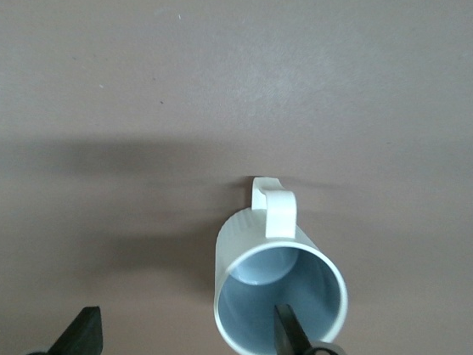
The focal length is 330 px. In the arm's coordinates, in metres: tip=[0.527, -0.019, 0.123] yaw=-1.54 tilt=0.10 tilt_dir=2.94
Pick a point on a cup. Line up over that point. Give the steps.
Cup: pixel (269, 265)
Where the gripper would land: (199, 233)
Gap right in the picture ≈ 0.060 m
Gap up in the picture ≈ -0.028 m
Picture right, in the arm's axes = (cos(yaw), sin(yaw)) = (cos(-1.54), sin(-1.54)) = (0.031, -1.000)
Picture up, in the arm's axes = (-sin(yaw), cos(yaw)) = (1.000, 0.031)
Move = gap right × picture right + gap up × picture up = 0.060 × (0.031, -1.000) + (-0.028) × (1.000, 0.031) = (-0.026, -0.061) m
Goal = tip + move = (0.527, -0.019) + (-0.026, -0.061) = (0.501, -0.080) m
Distance to move = √((-0.026)² + (-0.061)²) = 0.066 m
Lined up before moving (within 0.02 m)? 0.066 ≥ 0.02, so no
